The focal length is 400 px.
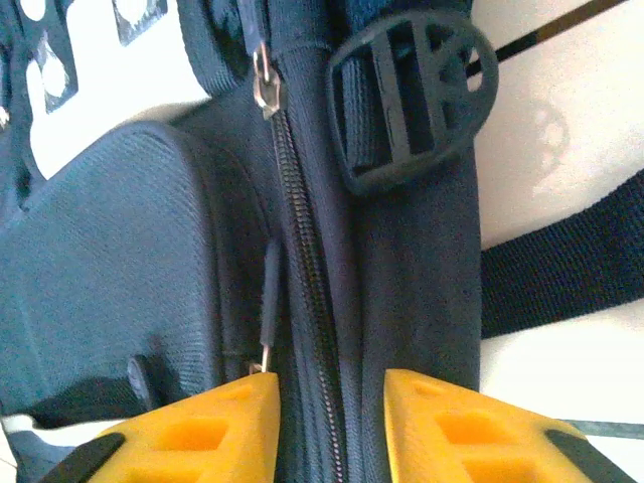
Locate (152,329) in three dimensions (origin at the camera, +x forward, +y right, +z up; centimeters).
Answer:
(13.0, -5.6, -2.8)

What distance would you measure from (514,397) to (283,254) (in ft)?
0.254

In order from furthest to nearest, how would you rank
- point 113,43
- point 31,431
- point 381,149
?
1. point 31,431
2. point 113,43
3. point 381,149

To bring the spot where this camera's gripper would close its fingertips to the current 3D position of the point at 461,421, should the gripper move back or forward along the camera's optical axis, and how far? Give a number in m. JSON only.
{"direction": "back", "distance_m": 0.023}

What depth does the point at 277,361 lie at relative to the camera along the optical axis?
0.101 metres

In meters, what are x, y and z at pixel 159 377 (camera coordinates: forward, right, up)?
(0.130, -0.053, -0.043)

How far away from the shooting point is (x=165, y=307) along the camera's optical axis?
0.124 metres

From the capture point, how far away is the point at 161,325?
0.126 m

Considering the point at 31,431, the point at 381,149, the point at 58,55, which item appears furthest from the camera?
the point at 31,431

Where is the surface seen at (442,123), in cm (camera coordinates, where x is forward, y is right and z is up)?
(8.1, 2.5, 2.5)

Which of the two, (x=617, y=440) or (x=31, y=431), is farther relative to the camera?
(x=31, y=431)

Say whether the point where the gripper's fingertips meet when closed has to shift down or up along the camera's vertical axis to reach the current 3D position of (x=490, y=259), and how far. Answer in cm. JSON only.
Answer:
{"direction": "up", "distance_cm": 3.1}

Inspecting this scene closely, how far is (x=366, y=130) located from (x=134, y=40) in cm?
9.8

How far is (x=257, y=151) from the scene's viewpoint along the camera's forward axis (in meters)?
0.112

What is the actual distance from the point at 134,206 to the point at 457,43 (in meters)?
0.105

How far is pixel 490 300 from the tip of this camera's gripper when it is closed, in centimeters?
4.9

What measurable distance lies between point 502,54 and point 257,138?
7.0 cm

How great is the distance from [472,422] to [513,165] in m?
0.069

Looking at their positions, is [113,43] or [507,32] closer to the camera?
[507,32]

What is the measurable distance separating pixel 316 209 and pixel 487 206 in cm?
5.2

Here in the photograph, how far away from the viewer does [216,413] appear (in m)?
0.071

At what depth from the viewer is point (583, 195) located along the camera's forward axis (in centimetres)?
9.8

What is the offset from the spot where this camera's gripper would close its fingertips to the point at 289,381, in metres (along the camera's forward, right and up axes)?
(0.006, -0.010, 0.001)

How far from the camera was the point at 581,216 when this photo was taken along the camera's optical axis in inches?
3.63

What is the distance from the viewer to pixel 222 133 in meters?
0.122

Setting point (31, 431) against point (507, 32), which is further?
point (31, 431)

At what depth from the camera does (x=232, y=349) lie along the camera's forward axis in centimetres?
10.4
